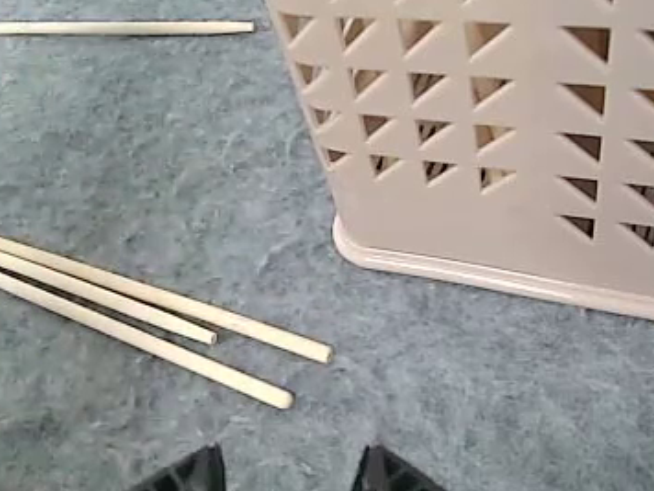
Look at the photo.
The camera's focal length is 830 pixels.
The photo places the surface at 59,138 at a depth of 14 inches.
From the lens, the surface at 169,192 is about 13 inches away.
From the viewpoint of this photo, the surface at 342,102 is 9 inches away.
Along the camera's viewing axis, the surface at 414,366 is 10 inches out.
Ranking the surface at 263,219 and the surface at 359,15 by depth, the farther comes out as the surface at 263,219.
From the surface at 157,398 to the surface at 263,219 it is 3 inches.
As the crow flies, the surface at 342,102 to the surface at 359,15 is 1 inch.
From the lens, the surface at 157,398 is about 11 inches away.
